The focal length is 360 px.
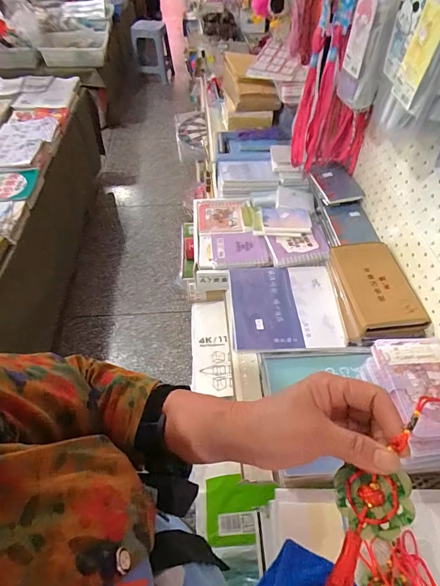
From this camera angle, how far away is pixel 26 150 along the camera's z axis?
143.3cm

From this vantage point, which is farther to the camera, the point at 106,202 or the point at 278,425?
the point at 106,202

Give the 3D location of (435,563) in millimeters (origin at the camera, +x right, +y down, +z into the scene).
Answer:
(261, 326, 439)

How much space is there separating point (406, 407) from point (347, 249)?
29.4 centimetres

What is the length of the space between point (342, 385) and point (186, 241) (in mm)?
832

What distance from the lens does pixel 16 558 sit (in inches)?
7.35

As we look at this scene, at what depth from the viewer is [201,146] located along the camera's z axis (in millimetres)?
1414

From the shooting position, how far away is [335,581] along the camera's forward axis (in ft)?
0.805

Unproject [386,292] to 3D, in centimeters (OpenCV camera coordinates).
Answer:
(27.1, -0.2, 59.1)

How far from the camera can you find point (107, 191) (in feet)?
7.086

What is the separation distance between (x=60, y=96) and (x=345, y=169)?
1.453m

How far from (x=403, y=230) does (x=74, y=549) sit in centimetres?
62.5

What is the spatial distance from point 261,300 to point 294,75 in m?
0.620

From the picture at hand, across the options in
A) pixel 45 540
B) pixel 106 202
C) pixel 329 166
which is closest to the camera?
pixel 45 540

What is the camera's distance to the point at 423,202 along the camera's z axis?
56.4 cm

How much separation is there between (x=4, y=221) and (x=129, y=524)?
124.6 cm

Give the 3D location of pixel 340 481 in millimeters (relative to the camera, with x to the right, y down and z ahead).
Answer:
(90, 141, 271)

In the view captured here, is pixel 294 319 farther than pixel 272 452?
Yes

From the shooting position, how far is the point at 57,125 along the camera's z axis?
1.576 metres

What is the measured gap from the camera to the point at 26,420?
10.32 inches

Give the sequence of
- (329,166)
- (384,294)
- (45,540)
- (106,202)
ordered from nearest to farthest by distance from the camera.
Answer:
(45,540) → (384,294) → (329,166) → (106,202)

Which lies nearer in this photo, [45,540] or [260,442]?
[45,540]

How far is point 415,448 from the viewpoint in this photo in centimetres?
45.5
